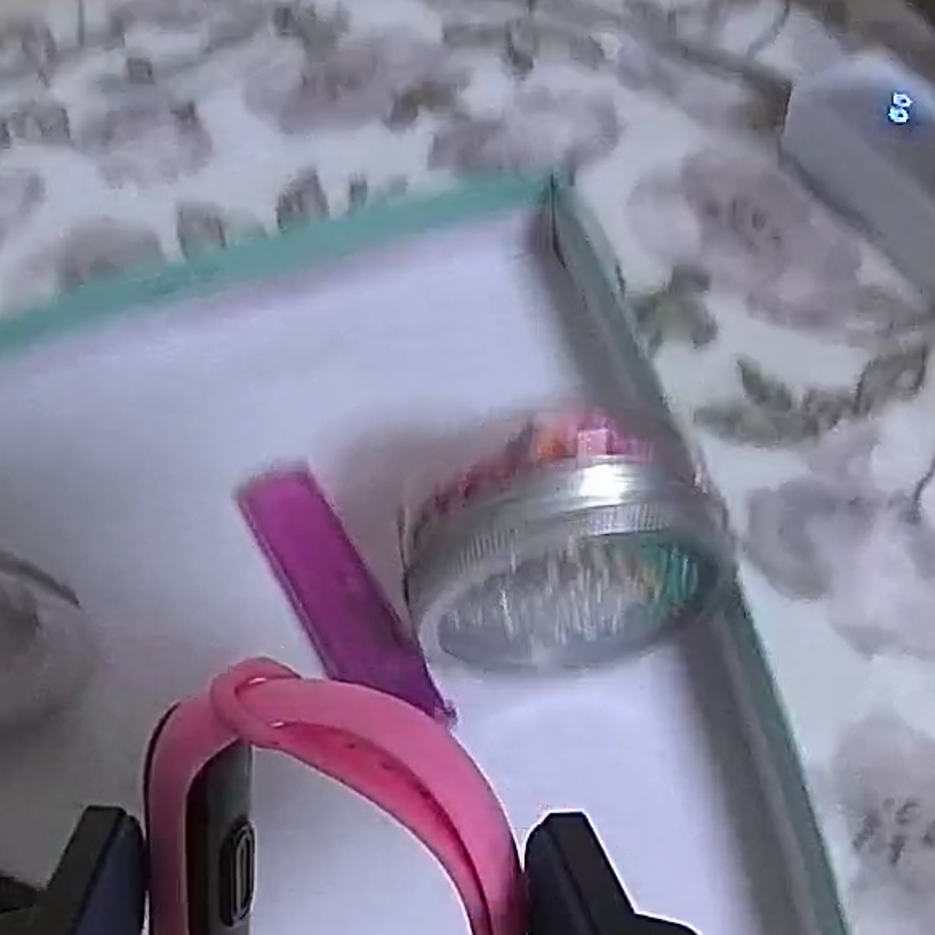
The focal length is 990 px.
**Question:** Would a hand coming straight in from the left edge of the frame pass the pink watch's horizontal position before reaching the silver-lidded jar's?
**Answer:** yes

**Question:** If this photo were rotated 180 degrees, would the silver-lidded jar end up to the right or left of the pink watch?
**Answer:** left

